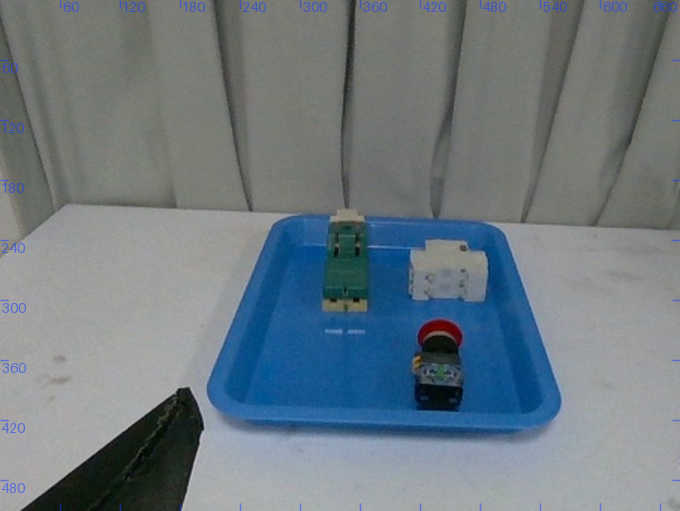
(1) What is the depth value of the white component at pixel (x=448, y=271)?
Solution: About 58.6 centimeters.
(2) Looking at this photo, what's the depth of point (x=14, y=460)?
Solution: Around 43.1 centimeters.
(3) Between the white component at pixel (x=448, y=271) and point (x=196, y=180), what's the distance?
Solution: Approximately 34.0 centimeters.
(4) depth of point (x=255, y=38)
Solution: 63.7 centimeters, roughly.
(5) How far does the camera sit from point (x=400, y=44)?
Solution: About 63.5 centimeters.
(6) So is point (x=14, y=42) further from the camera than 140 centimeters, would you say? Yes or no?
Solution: no
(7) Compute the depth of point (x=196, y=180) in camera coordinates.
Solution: Point (x=196, y=180) sits about 74.5 centimeters away.
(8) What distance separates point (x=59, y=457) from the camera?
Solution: About 43.3 centimeters.
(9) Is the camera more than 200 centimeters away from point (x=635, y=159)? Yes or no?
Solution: no
